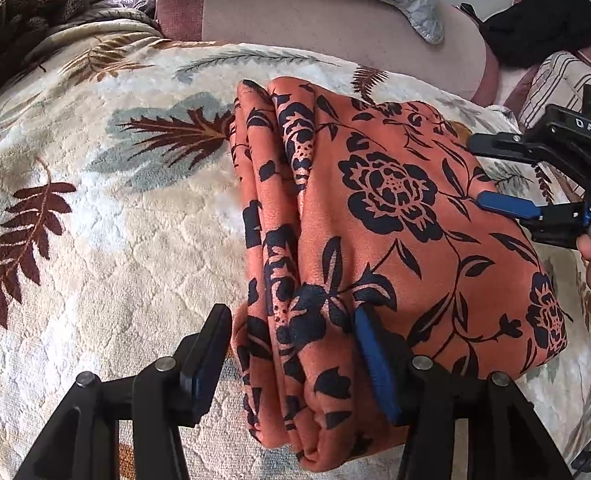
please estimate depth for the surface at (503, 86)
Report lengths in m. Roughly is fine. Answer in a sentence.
The distance between the lens and the surface at (503, 86) is 0.52m.
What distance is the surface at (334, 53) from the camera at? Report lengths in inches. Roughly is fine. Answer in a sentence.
The range from the camera to the surface at (334, 53) is 17in.
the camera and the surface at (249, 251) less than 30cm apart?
Yes
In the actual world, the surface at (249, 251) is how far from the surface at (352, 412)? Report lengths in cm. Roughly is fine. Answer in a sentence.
The surface at (249, 251) and the surface at (352, 412) are 8cm apart.
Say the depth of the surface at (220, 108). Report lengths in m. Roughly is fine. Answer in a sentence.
In camera coordinates, the surface at (220, 108) has a depth of 0.24m.
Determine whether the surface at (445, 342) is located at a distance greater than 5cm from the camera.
Yes
